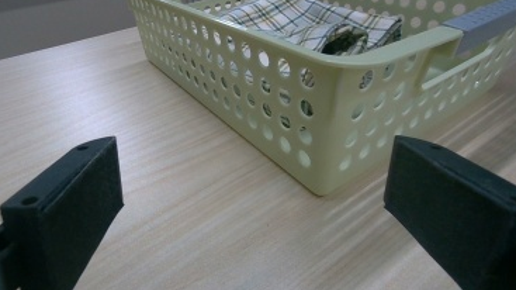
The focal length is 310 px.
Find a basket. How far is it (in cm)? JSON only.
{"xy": [384, 92], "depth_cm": 14.3}
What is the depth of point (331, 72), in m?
0.120
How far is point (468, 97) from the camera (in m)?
0.217
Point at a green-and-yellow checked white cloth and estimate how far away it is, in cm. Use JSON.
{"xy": [301, 24], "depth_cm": 29.6}
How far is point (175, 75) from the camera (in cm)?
28.5
